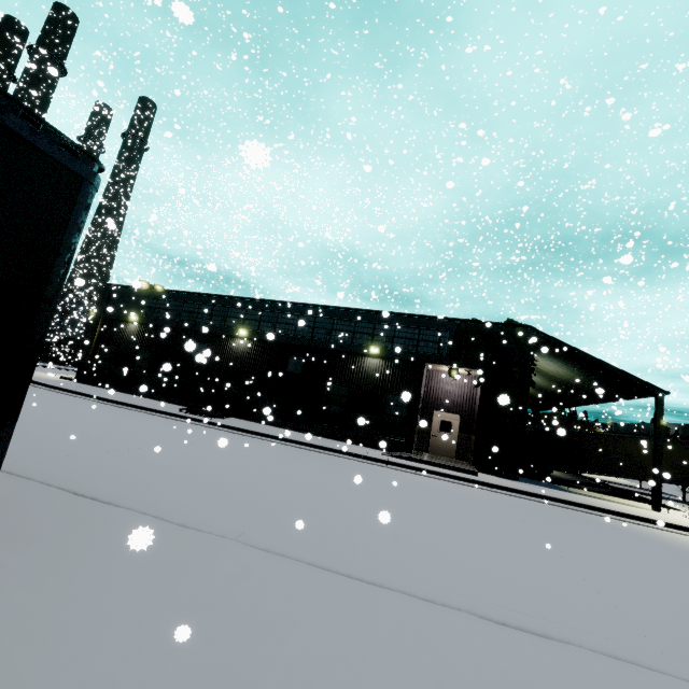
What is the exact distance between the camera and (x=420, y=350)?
1977cm

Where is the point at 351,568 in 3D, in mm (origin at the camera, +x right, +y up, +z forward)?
(87, -2792, 4285)

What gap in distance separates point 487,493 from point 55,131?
49.7 ft

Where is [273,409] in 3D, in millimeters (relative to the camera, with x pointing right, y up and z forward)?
(-4343, -4012, 21219)

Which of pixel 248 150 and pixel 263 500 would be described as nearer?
pixel 248 150

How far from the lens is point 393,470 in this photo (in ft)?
47.6

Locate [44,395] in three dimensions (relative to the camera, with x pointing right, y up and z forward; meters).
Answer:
(-15.15, -2.58, 17.41)

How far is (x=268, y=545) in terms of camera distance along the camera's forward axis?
454 centimetres

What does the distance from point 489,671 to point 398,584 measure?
4.28 ft

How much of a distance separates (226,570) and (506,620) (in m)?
3.13

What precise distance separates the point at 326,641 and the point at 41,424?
12.0 meters

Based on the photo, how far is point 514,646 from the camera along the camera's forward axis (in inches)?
133

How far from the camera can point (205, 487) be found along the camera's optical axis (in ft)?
24.6

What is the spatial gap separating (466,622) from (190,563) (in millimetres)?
3042

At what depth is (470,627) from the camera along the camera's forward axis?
3.59m

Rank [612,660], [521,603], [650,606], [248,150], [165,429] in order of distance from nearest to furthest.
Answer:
[248,150], [612,660], [521,603], [650,606], [165,429]

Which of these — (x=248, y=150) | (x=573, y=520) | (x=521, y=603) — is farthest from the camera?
(x=573, y=520)

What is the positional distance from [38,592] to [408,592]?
3592mm

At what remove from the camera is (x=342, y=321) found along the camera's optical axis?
2144cm

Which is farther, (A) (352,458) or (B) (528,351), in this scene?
(B) (528,351)

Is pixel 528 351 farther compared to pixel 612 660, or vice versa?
pixel 528 351

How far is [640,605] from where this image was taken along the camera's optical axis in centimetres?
562

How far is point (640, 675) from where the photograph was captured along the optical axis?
333 centimetres
